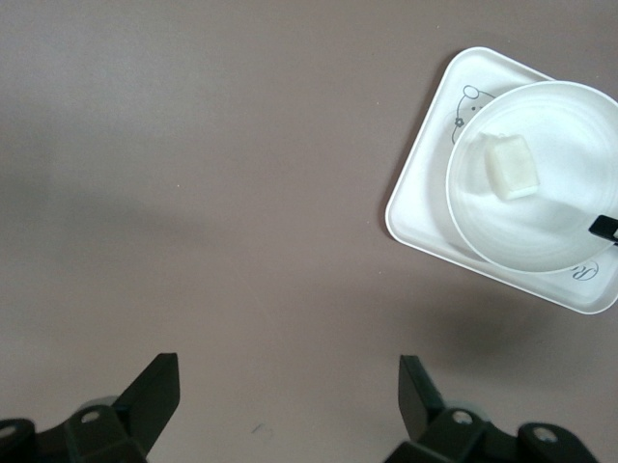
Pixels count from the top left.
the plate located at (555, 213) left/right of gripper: right
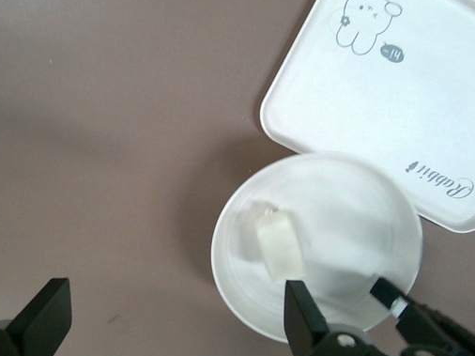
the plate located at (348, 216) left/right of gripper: right
